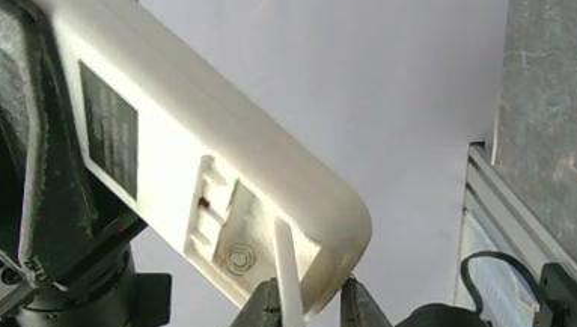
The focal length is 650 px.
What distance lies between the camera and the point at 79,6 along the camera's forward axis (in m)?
0.132

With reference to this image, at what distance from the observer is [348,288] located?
0.429 feet

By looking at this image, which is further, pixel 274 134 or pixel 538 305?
pixel 538 305

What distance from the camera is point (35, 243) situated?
17.2cm

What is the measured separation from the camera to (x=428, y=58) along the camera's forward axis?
63.5cm

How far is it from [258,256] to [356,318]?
4.1 cm

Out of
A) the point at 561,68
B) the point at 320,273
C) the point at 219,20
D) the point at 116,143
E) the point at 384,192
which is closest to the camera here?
the point at 320,273

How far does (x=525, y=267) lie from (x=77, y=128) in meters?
0.445

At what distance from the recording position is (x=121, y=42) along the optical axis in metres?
0.131

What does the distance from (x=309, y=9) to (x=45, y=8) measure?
19.50 inches

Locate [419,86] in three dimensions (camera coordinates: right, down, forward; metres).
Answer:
(0.130, -0.075, 0.647)

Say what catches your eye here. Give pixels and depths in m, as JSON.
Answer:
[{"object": "remote", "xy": [119, 110], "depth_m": 0.139}]

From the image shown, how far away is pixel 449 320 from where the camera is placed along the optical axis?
1.267 feet

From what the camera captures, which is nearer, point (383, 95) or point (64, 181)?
point (64, 181)

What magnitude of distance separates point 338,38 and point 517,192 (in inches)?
8.59

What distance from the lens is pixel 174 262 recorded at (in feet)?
2.272

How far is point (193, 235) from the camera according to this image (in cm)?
15.6

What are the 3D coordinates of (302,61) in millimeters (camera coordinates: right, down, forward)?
(14, -96, 631)
